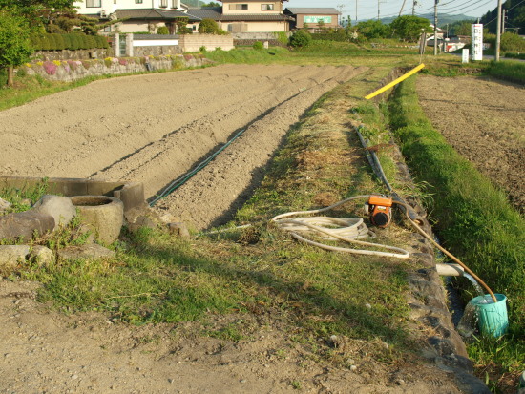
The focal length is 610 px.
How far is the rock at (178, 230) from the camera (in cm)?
589.8
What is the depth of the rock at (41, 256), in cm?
469.9
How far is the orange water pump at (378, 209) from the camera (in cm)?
588.3
